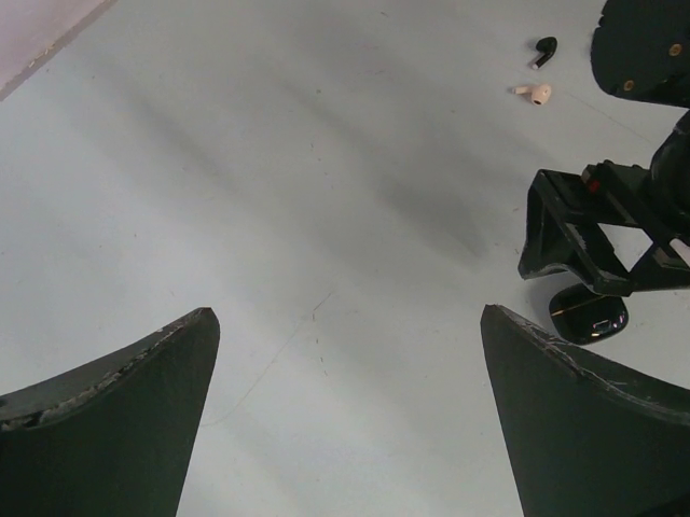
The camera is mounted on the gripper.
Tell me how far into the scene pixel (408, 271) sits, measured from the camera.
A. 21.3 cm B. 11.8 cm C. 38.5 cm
C. 38.5 cm
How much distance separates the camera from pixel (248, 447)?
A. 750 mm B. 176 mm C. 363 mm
C. 363 mm
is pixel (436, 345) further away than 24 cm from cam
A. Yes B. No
A. Yes
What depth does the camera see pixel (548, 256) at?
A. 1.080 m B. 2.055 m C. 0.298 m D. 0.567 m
C. 0.298 m
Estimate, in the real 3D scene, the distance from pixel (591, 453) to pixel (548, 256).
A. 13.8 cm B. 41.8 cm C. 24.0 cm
C. 24.0 cm
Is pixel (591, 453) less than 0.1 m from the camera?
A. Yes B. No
A. Yes
